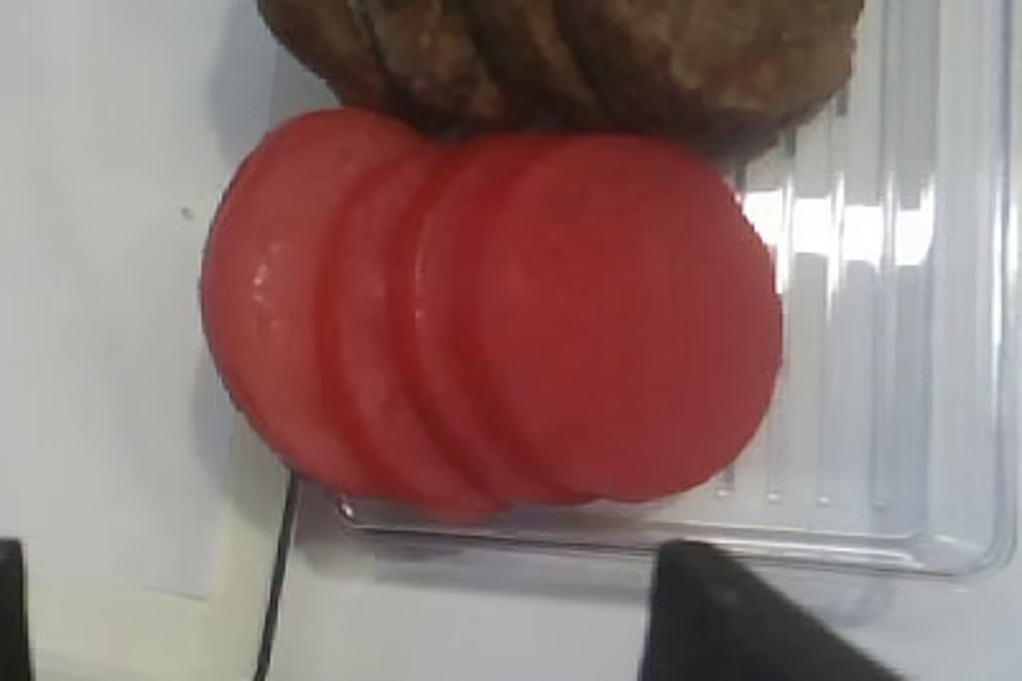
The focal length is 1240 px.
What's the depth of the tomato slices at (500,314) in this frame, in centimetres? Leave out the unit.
25
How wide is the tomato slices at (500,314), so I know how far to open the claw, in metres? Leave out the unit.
0.08
